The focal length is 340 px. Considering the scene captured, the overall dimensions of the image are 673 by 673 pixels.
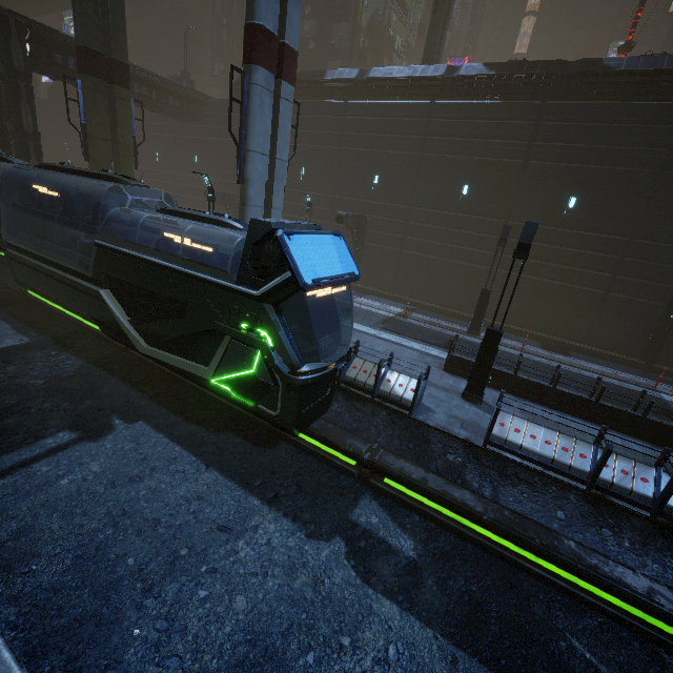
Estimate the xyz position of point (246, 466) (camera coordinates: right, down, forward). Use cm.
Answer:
(-224, 324, 838)

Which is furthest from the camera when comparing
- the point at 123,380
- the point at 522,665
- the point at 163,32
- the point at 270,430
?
the point at 163,32

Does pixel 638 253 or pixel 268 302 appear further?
pixel 638 253

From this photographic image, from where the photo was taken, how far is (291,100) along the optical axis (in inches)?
504

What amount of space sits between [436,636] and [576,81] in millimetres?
23859

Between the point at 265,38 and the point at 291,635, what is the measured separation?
15.6 meters

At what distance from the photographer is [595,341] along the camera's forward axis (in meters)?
19.2

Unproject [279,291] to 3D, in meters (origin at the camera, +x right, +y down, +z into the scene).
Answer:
(-1.18, -0.92, 6.92)

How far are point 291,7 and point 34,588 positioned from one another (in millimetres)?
16789

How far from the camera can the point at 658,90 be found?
15.9m

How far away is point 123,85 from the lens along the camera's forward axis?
16875mm

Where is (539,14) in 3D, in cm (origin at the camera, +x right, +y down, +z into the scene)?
(3558, -5636, 5884)

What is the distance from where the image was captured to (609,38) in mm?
56875

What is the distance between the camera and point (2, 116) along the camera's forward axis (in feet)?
67.7

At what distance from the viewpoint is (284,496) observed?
770 centimetres

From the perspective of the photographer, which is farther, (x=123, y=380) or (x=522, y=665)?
(x=123, y=380)

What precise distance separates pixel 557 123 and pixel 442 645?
22.5 m

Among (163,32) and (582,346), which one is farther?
(163,32)

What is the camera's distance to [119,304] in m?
10.2

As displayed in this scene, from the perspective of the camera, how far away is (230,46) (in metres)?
37.7

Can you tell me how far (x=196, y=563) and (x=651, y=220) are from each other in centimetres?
2341

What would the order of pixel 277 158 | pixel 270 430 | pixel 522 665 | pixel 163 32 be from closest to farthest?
pixel 522 665 → pixel 270 430 → pixel 277 158 → pixel 163 32

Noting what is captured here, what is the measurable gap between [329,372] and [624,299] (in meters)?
18.7
